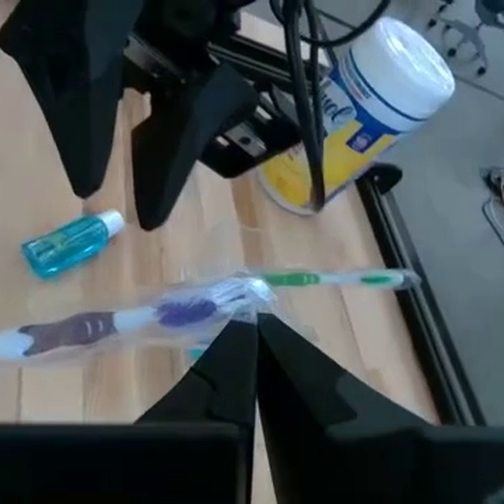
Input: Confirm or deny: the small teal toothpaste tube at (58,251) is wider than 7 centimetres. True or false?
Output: False
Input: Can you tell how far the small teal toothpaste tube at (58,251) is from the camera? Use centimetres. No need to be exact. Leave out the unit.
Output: 37
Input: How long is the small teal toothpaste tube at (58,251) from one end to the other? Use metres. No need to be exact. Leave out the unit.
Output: 0.09
